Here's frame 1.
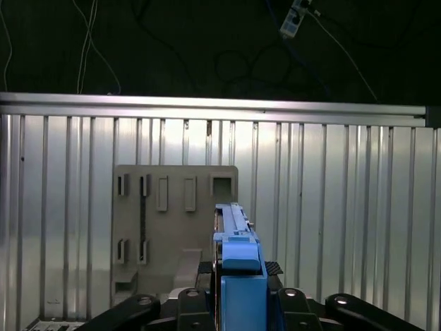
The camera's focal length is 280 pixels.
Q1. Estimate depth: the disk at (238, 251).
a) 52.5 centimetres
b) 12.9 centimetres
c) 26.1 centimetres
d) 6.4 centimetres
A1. b

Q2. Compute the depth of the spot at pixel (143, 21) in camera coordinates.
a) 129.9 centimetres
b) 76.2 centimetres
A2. a

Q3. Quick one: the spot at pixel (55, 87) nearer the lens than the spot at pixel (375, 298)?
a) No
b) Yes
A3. a

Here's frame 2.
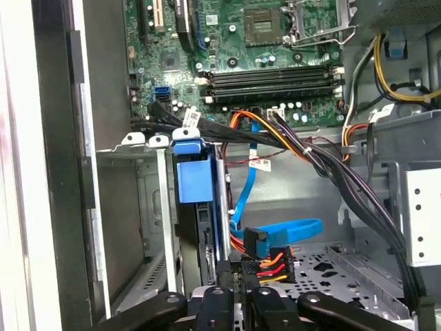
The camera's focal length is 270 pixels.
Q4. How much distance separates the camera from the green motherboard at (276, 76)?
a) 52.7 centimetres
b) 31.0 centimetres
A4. b

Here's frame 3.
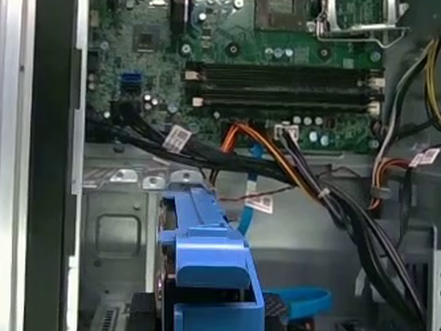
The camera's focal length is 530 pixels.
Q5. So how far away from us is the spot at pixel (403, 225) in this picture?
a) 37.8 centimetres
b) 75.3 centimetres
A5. a

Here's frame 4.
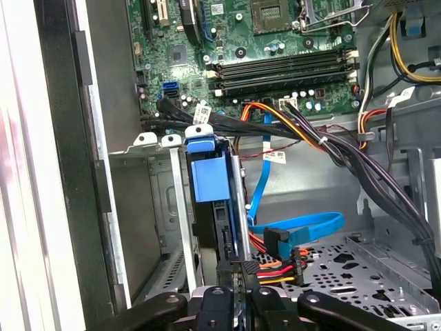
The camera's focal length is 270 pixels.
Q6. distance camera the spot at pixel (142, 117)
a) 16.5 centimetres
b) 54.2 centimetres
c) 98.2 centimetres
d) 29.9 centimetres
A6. d

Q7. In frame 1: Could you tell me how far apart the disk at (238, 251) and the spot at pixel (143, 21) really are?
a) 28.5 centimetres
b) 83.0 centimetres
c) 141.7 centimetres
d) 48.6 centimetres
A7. c

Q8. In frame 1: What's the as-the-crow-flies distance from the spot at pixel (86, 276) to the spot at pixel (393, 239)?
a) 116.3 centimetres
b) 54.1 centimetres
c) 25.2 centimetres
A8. b

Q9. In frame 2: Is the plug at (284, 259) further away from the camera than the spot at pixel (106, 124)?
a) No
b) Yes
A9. a

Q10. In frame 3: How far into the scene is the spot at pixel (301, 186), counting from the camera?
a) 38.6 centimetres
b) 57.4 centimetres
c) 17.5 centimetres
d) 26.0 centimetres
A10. a

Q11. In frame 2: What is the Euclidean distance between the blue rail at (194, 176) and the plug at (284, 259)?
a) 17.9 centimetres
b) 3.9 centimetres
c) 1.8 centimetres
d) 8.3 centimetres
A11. d

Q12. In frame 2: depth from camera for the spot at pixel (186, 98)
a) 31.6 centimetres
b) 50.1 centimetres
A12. a

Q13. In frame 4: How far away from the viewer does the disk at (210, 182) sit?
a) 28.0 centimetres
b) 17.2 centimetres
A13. b

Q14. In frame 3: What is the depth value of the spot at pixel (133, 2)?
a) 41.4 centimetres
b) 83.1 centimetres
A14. a

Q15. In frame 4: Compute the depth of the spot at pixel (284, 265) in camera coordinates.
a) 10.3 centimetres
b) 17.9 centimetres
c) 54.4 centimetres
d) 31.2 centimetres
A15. b

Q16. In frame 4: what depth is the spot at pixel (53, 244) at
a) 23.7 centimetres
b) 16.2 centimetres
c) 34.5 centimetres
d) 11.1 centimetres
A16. c

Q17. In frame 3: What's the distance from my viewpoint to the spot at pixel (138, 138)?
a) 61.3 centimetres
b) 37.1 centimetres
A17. b

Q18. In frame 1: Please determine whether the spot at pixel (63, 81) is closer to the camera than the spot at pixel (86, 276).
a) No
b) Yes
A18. a

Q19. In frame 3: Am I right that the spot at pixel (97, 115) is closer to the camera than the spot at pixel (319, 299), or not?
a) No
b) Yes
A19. a

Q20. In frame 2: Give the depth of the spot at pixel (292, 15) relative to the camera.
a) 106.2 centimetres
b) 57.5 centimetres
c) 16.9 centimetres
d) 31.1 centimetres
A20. d

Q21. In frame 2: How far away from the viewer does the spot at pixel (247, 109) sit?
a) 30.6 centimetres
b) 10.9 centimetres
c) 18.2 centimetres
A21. a

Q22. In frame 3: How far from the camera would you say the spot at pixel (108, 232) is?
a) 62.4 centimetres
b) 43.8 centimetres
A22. b

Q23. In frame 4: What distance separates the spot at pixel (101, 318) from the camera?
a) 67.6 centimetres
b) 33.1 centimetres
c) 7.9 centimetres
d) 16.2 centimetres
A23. d

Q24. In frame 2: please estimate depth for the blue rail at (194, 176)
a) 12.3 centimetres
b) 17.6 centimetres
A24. b

